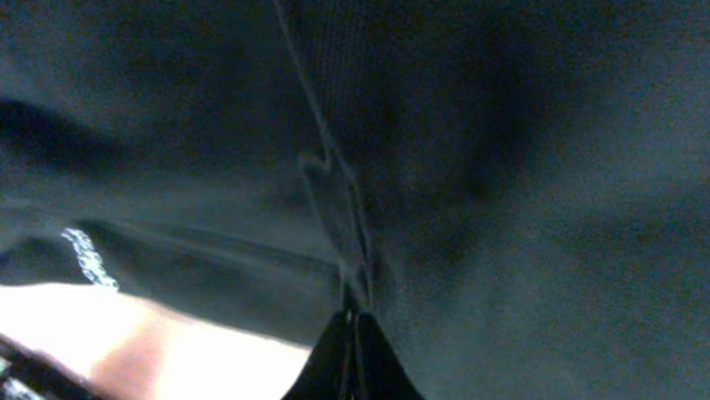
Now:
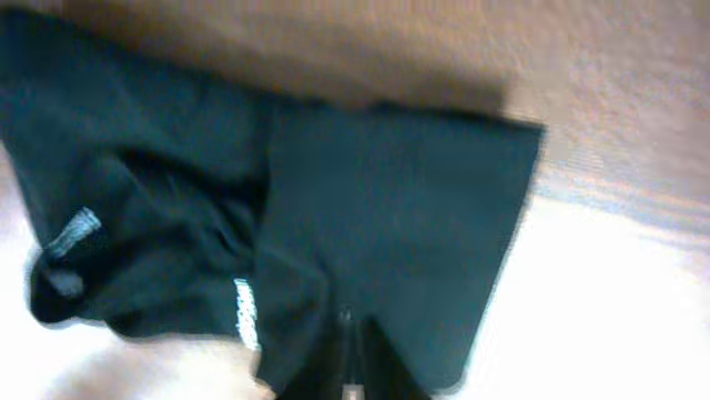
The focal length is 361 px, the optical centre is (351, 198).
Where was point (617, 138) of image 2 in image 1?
out of view
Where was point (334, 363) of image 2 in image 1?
on the gripper
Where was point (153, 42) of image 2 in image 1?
out of view
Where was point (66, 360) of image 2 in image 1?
[81, 317]
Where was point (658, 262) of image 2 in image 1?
out of view
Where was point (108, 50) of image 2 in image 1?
out of view
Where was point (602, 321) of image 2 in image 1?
out of view
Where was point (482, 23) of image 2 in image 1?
out of view
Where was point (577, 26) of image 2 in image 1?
out of view
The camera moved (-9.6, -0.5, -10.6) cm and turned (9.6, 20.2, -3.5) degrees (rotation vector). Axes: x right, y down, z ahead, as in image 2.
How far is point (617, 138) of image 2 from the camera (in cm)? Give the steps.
Match in image 1: out of view, so can't triangulate
Depth by eye ≈ 20.1 cm
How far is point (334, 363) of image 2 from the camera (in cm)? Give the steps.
Match in image 1: it moves with the camera, so can't triangulate
Depth by eye ≈ 6.6 cm
